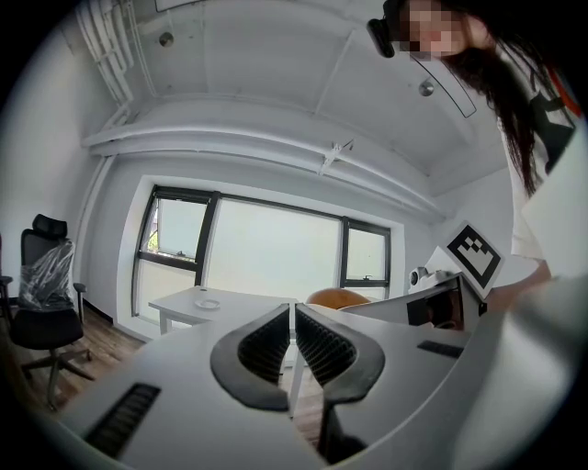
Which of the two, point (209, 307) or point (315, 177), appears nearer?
point (209, 307)

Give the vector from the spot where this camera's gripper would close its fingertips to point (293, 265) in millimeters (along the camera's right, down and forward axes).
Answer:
(-9, 310, 1502)

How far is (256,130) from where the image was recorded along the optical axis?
895mm

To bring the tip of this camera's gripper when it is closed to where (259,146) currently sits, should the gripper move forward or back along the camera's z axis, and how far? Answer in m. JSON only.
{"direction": "forward", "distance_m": 0.948}

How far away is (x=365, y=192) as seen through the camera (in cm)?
152.9

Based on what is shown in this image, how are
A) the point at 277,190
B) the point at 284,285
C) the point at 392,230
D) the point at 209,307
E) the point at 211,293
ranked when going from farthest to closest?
the point at 392,230 → the point at 284,285 → the point at 277,190 → the point at 211,293 → the point at 209,307

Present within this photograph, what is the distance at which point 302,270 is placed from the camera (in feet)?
5.339

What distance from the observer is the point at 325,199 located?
4.793 feet

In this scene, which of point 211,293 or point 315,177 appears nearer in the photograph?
point 211,293

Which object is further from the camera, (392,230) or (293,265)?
(392,230)

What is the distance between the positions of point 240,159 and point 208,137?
373mm

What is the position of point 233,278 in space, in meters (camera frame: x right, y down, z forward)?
(-0.667, 0.488, 1.443)

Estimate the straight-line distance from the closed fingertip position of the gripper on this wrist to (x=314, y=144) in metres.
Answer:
1.171

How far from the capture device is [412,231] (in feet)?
5.717

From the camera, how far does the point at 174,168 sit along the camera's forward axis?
44.90 inches

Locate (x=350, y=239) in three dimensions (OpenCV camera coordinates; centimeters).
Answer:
(77.1, 5.6, 180.6)

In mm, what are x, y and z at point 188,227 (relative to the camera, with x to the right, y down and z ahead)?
(-1290, -96, 1475)

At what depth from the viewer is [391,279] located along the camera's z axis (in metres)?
1.757

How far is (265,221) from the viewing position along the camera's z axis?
5.313 ft

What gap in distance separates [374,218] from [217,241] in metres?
1.953

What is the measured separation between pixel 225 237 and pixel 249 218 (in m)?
0.348

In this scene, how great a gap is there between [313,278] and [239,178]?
140.1cm

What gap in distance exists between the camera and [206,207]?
4.779 ft

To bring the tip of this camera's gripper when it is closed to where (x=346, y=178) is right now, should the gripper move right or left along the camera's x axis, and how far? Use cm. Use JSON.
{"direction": "right", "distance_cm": 53.7}

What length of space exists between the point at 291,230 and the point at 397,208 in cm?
156.4

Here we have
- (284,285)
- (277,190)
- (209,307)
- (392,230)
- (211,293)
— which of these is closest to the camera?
(209,307)

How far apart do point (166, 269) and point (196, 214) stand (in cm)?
74.7
